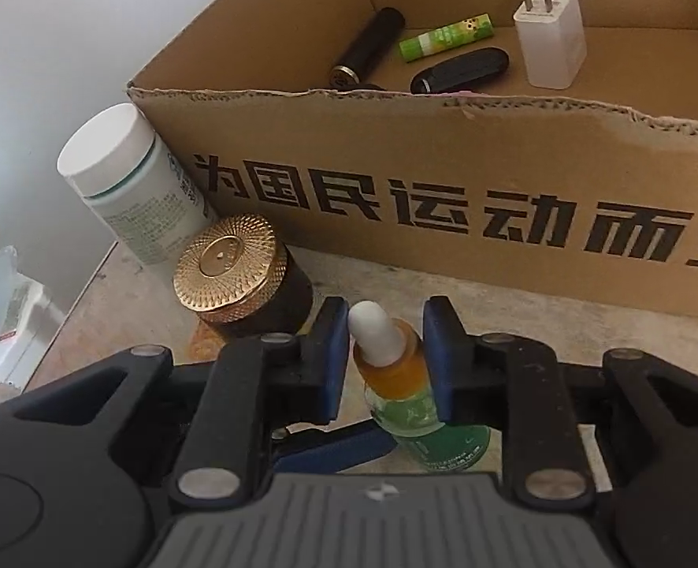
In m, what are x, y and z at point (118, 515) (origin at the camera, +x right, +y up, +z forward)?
(-0.024, -0.025, 0.056)

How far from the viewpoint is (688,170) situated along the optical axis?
153 mm

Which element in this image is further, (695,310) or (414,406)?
(695,310)

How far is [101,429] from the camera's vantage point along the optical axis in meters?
0.072

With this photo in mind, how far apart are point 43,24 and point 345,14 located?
66.0 cm

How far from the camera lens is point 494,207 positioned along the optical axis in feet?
0.708

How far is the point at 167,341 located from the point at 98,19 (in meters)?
0.779

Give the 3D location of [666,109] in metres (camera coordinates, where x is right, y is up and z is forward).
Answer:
(0.178, 0.092, 0.285)

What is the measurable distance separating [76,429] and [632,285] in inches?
8.20

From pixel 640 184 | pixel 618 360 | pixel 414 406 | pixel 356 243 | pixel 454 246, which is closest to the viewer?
pixel 618 360

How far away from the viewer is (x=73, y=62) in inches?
33.40

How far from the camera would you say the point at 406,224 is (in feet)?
0.841

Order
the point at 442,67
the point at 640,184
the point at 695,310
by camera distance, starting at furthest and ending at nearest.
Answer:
the point at 442,67, the point at 695,310, the point at 640,184

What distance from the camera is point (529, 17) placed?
29.8 centimetres

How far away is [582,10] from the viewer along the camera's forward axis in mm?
340

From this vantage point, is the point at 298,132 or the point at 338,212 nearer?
the point at 298,132

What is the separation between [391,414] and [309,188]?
0.472 feet

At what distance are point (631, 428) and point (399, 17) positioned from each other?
15.78 inches

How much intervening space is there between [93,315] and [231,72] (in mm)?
184

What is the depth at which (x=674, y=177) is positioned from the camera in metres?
0.158

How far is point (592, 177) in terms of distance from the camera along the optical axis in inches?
6.95

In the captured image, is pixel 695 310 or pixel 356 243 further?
pixel 356 243

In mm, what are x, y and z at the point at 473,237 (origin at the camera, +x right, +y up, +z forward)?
(51, 19, 240)
